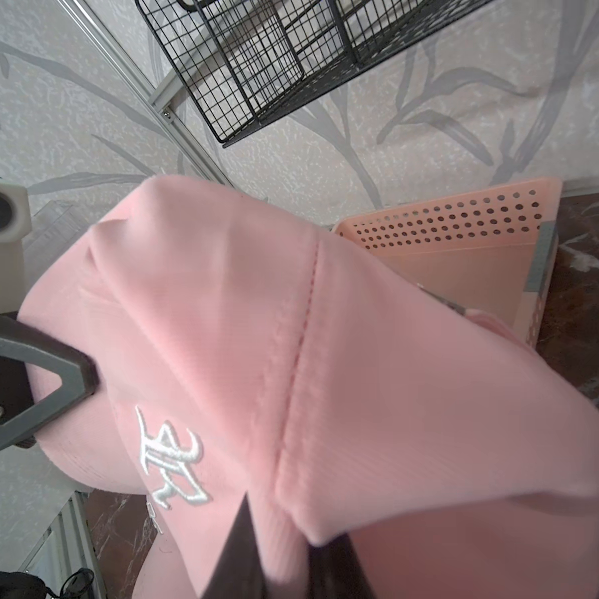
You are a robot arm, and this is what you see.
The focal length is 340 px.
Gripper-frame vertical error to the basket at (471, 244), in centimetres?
Down 4.8 centimeters
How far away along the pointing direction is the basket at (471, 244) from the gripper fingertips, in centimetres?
Approximately 37.3 centimeters
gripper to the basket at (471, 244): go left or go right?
Right
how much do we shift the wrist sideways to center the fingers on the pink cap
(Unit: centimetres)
Right 0.2 centimeters
